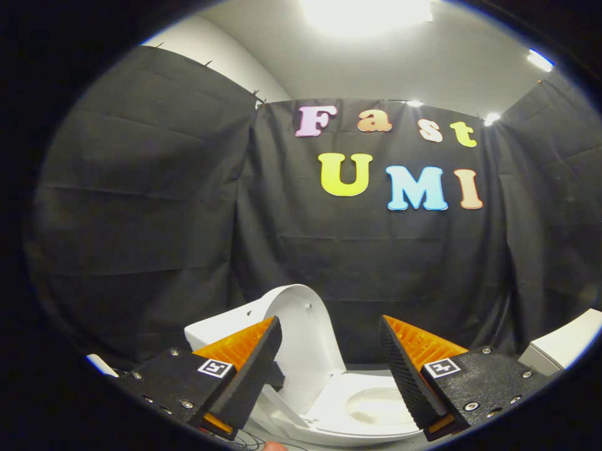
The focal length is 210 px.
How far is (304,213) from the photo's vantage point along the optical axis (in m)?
1.12

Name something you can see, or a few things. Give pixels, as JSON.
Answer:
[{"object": "tank", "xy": [220, 328]}, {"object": "bowl", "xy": [377, 408]}, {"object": "toilet lid", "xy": [305, 341]}, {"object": "seat", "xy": [330, 413]}]

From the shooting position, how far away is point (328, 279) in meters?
1.02

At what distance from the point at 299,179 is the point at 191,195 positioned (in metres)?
0.61

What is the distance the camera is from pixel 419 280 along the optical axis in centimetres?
90.0

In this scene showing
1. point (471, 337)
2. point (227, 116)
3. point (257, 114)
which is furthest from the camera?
point (257, 114)

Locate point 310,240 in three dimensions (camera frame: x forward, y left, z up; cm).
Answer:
(108.1, -4.7, -9.3)

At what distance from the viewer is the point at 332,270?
3.358 ft

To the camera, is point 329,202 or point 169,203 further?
point 329,202

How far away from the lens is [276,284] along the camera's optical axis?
104.8 centimetres

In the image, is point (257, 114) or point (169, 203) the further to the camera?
point (257, 114)

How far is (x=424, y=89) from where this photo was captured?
1797 millimetres

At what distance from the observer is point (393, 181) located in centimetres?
106.9

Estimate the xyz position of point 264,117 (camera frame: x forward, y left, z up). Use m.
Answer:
(1.328, 0.305, 0.923)

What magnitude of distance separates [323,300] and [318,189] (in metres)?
0.70

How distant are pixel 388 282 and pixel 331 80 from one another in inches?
119.00

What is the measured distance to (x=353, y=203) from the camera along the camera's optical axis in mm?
1089

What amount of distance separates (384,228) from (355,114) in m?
0.99
